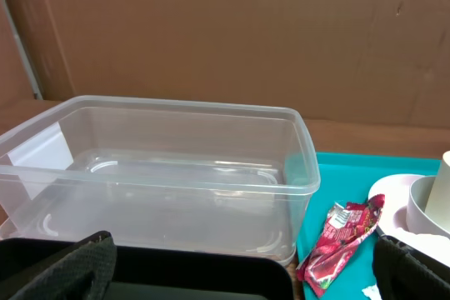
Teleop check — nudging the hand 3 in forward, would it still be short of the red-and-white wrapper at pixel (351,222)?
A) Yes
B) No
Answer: A)
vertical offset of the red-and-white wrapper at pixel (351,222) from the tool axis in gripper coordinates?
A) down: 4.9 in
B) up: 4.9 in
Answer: A)
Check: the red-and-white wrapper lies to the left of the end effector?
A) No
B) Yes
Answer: A)
